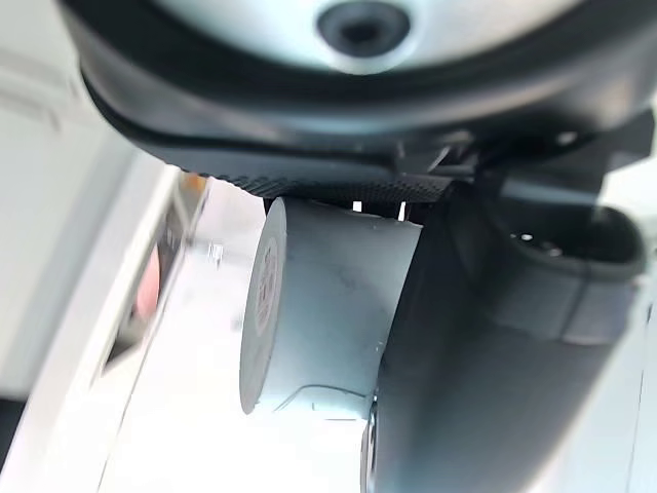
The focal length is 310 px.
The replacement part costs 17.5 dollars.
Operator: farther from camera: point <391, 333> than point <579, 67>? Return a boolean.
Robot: true
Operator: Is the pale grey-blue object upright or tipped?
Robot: tipped on its side
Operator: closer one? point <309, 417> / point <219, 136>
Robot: point <219, 136>
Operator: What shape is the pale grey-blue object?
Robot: roughly cylindrical
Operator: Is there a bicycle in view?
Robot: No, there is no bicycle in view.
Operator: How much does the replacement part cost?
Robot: The replacement part costs 17.5 dollars.
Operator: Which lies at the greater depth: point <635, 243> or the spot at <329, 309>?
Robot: spot at <329, 309>
